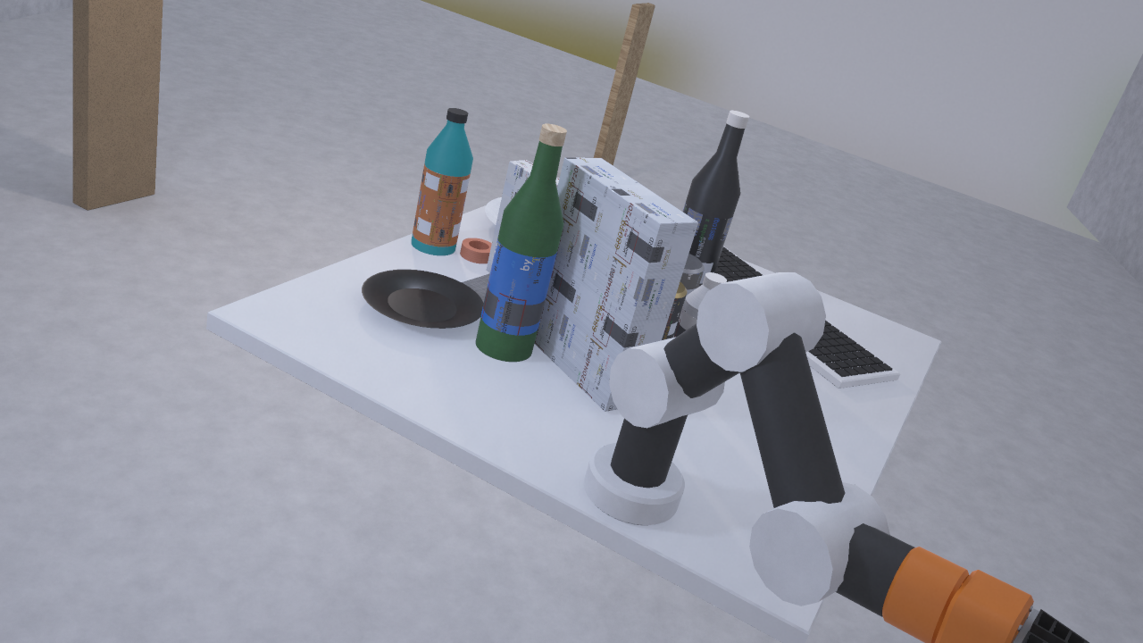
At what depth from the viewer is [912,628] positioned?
750 mm

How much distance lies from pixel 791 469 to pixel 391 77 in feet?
14.279

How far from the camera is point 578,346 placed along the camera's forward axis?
1.221 meters

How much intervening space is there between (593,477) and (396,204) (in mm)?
2528

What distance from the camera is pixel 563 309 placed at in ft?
4.068

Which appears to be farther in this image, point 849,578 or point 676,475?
point 676,475

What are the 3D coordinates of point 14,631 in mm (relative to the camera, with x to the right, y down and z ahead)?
(-872, 486, 1525)

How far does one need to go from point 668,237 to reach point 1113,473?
2376mm

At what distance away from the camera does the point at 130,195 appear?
2.937m

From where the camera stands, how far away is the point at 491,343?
1240 millimetres

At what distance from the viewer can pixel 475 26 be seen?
634.5 centimetres

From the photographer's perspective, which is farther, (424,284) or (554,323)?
(424,284)

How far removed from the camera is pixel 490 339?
4.065 ft

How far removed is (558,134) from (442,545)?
3.474 ft

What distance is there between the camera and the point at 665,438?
0.988 meters

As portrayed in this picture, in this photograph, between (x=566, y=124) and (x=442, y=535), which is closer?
(x=442, y=535)

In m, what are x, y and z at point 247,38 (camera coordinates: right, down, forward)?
(-1.603, -1.400, 4.823)
